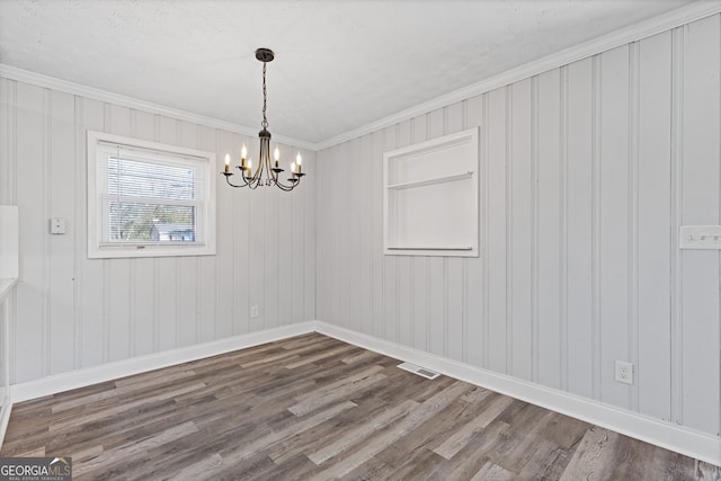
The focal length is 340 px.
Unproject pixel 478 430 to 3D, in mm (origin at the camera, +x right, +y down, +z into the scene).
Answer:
(748, 1210, 2166)

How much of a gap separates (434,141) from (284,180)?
1946 mm

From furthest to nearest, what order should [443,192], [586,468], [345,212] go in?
[345,212], [443,192], [586,468]

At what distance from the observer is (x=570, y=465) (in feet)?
5.99

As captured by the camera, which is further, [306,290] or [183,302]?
[306,290]

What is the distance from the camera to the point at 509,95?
266 centimetres

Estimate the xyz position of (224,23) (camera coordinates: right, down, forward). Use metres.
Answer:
(-0.81, -1.30, 2.04)

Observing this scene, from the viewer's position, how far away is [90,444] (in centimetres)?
201

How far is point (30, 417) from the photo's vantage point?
7.57 ft

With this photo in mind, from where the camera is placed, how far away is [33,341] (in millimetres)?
2627

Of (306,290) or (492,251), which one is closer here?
(492,251)

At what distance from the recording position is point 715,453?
183 centimetres

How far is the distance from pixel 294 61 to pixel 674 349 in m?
3.04

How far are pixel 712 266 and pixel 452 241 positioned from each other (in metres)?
1.68

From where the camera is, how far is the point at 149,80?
2.73 meters

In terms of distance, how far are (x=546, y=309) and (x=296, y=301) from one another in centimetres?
287

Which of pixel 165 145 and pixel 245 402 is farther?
pixel 165 145

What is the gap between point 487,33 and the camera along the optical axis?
2.17m

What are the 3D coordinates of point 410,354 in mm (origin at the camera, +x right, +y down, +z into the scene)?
(497, 1127, 3377)

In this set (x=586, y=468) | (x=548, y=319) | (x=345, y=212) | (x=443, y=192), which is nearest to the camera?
(x=586, y=468)

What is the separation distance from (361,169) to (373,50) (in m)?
1.68

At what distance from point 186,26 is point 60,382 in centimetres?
285

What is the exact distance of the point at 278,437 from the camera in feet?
6.88
